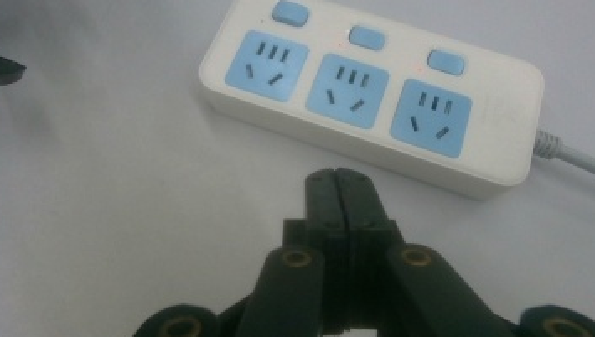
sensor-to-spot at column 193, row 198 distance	0.194 meters
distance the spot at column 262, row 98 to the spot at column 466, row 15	0.148 meters
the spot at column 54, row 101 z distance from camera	0.210 meters
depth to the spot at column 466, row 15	0.229 meters
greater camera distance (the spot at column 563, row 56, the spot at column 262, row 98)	the spot at column 563, row 56
